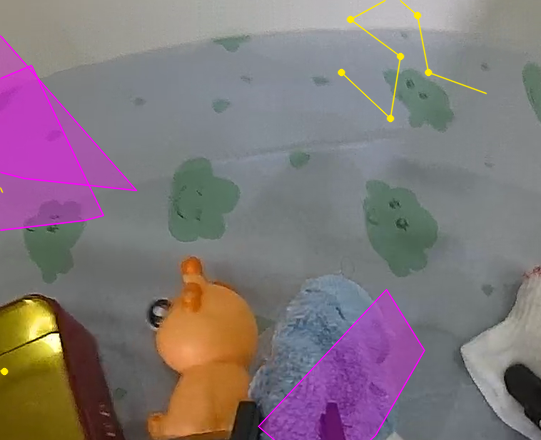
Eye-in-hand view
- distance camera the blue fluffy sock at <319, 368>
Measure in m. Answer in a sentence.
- The blue fluffy sock at <319, 368> sits about 0.120 meters away.
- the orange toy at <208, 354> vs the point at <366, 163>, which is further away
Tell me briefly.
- Probably the point at <366, 163>.
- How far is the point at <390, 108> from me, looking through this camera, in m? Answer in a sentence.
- I'd estimate 0.306 meters.
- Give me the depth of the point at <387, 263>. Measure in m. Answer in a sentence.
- That's 0.244 meters.
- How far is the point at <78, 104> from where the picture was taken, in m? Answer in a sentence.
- The point at <78, 104> sits about 0.318 meters away.
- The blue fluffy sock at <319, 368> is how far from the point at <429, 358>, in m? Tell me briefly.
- Just about 0.120 meters.
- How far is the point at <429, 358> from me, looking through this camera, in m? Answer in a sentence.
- It's 0.214 meters away.
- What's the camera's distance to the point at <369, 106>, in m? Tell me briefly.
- 0.306 meters from the camera.
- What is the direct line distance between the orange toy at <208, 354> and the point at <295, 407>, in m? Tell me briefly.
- 0.075 meters
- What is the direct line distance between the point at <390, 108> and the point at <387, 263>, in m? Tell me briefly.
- Just about 0.125 meters.
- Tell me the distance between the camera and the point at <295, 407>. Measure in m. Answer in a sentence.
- The depth is 0.110 meters.
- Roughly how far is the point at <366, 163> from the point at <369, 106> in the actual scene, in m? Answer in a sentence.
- The distance is about 0.053 meters.
